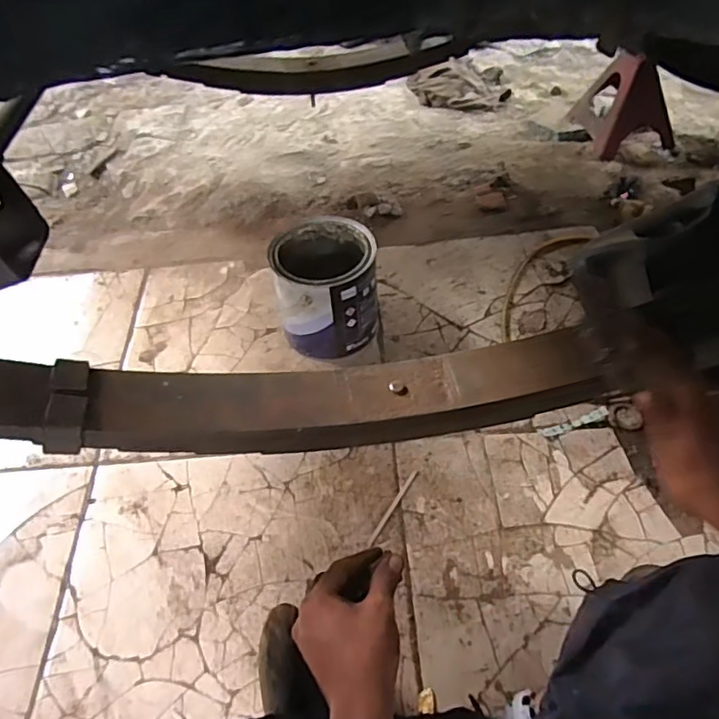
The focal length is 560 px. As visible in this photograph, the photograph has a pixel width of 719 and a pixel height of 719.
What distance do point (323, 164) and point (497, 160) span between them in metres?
0.337

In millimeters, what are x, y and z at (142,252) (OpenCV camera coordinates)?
(-377, -186, 977)

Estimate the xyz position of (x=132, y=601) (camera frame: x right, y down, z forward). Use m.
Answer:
(-0.252, 0.269, 0.624)

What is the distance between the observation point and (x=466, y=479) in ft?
2.295

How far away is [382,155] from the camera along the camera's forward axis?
1111 millimetres

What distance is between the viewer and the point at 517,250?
0.934m

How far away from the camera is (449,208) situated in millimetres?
1005

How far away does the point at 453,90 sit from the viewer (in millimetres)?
1261

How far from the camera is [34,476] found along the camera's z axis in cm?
71.8

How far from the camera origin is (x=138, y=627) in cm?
60.6

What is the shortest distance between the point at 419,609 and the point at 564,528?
0.647 feet

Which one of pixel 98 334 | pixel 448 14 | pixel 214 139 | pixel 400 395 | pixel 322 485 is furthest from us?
pixel 214 139

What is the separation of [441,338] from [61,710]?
63.0 centimetres

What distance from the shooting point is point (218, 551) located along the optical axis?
65.9 centimetres

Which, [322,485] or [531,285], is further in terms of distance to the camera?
[531,285]

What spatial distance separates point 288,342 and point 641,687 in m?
0.591

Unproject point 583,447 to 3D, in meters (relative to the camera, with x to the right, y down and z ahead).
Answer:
(0.289, 0.114, 0.722)

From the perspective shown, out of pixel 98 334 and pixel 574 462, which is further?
pixel 98 334

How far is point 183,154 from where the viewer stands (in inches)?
45.29

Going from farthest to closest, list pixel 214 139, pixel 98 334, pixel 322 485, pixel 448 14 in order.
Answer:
pixel 214 139
pixel 98 334
pixel 322 485
pixel 448 14

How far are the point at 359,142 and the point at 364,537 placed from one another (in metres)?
0.823

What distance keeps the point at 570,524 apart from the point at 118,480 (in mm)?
559

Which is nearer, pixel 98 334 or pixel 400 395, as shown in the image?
pixel 400 395
